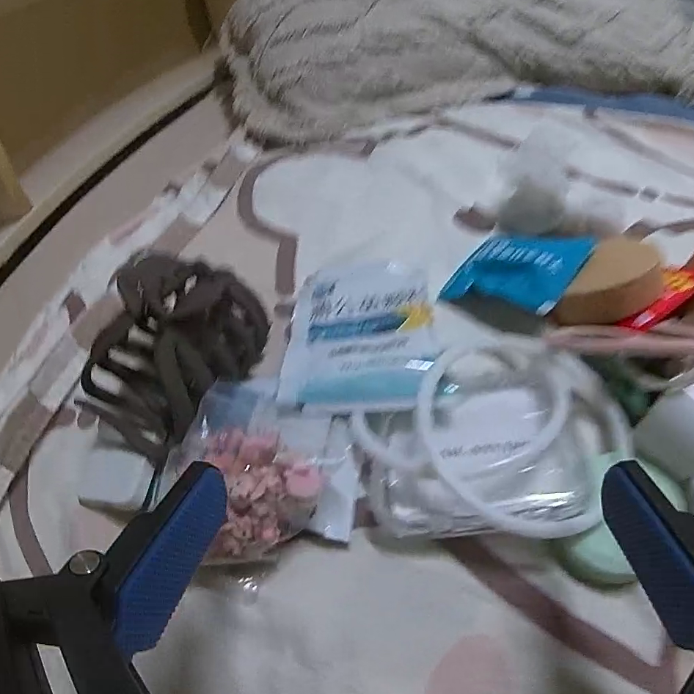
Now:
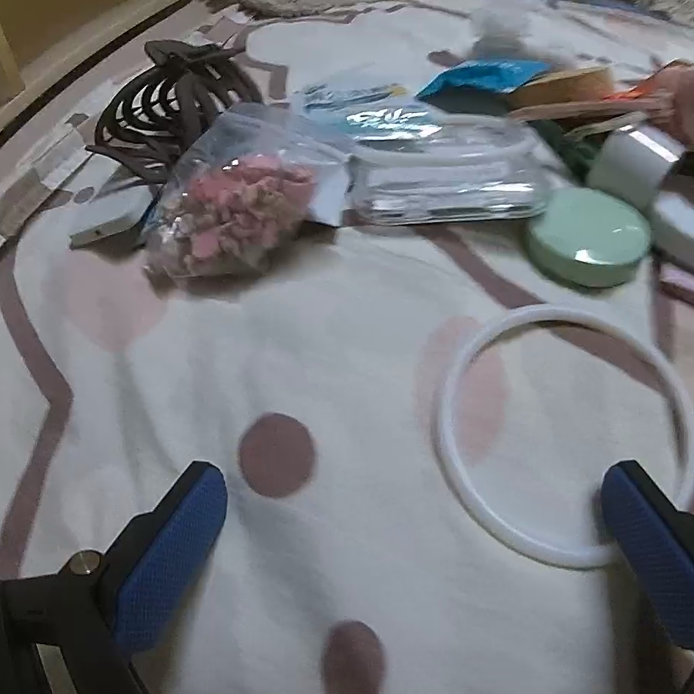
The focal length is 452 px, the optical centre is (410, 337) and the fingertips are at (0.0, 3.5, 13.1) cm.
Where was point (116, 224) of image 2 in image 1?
[122, 505]
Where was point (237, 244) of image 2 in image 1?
[241, 545]
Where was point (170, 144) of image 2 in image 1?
[162, 400]
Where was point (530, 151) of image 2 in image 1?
[568, 407]
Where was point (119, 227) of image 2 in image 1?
[125, 507]
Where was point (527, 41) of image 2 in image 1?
[565, 200]
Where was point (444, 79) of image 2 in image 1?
[471, 279]
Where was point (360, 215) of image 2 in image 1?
[376, 516]
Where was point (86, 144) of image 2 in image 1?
[81, 365]
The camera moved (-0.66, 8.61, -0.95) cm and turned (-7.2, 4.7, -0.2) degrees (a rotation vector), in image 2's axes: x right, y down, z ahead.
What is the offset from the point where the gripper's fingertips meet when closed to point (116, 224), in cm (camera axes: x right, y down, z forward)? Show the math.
Match in image 1: (122, 505)
Lens distortion: too large to triangulate
Estimated depth ≈ 13.9 cm
Right of the camera ≈ -11.0 cm
Down from the camera ≈ -4.2 cm
From the fingertips = (right, down, depth) - fingertips = (-11.0, -4.2, 13.9) - (0.0, 3.5, 13.1) = (-11.0, -7.7, 0.8) cm
Is that point where the fingertips would close? no
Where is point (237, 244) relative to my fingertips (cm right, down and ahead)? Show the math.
Match in image 1: (241, 545)
Lens distortion: too large to triangulate
Estimated depth ≈ 13.6 cm
Right of the camera ≈ -5.6 cm
Down from the camera ≈ -3.0 cm
From the fingertips = (right, down, depth) - fingertips = (-5.6, -3.0, 13.6) - (0.0, 3.5, 13.1) = (-5.6, -6.5, 0.5) cm
Is that point where the fingertips would close? no
